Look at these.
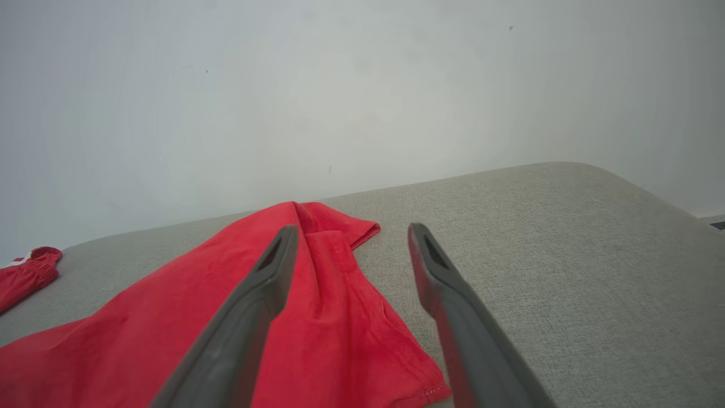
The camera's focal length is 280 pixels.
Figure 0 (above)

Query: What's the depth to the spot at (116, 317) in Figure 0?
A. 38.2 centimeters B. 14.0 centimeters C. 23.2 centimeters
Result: C. 23.2 centimeters
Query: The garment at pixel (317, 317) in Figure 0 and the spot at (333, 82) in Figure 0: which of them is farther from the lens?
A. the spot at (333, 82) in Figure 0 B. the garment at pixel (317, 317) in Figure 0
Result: A. the spot at (333, 82) in Figure 0
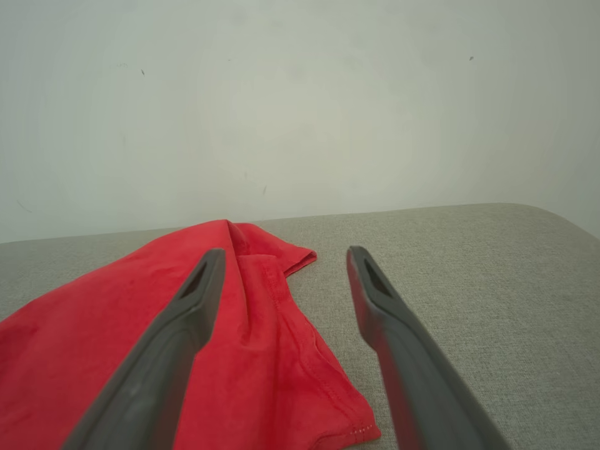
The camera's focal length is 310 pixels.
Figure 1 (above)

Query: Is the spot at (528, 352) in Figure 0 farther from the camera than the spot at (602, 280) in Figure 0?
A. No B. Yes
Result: A. No
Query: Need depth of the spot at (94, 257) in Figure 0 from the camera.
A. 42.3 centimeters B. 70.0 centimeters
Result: A. 42.3 centimeters
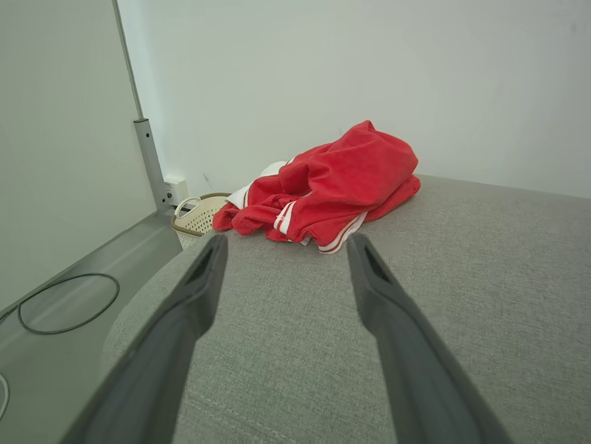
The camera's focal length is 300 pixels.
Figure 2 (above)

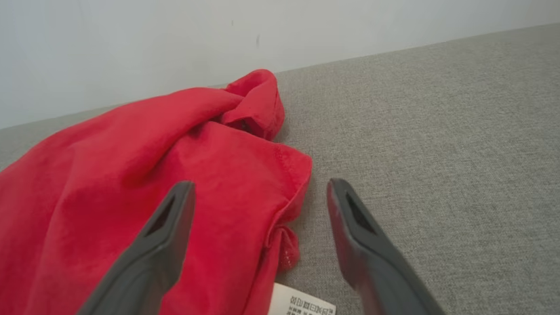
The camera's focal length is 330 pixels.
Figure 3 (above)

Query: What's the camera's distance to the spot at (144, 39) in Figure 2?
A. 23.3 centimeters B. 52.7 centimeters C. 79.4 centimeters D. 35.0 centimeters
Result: C. 79.4 centimeters
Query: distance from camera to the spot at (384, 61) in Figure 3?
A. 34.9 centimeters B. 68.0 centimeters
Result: A. 34.9 centimeters
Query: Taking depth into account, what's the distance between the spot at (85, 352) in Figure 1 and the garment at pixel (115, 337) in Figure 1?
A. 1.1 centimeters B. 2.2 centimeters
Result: B. 2.2 centimeters
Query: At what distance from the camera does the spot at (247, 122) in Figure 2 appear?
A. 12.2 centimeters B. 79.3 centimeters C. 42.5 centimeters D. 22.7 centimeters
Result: B. 79.3 centimeters
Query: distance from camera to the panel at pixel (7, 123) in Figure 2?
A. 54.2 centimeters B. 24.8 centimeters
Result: A. 54.2 centimeters
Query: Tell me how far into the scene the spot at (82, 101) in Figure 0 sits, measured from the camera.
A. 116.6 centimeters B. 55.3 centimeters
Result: B. 55.3 centimeters
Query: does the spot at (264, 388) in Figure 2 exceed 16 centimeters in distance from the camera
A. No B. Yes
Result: B. Yes
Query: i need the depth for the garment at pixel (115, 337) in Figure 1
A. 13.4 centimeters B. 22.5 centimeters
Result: B. 22.5 centimeters
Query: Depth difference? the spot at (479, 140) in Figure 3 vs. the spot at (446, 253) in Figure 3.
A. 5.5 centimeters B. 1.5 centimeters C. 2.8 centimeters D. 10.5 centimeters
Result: A. 5.5 centimeters
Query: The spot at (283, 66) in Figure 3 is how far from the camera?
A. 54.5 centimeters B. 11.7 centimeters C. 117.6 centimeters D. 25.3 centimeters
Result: A. 54.5 centimeters
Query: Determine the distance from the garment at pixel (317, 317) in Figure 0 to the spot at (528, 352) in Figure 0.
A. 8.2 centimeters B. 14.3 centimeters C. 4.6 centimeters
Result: B. 14.3 centimeters
